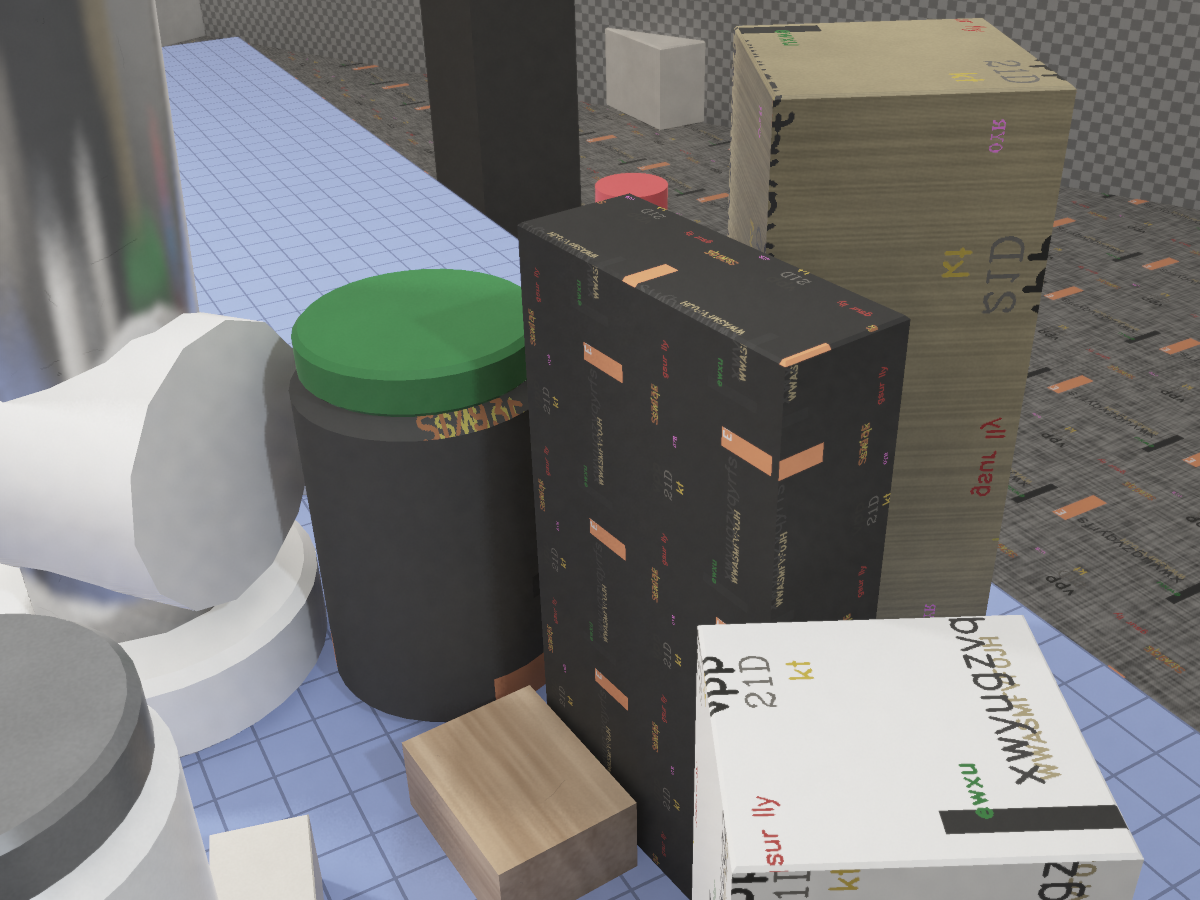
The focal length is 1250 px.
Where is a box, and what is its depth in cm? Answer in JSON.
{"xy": [691, 472], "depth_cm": 28.2}
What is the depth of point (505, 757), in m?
0.369
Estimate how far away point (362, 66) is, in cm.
392.5
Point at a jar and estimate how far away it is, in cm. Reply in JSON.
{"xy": [422, 488], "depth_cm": 36.4}
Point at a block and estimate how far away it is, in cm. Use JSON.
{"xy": [521, 802], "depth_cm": 35.4}
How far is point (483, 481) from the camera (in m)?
0.369
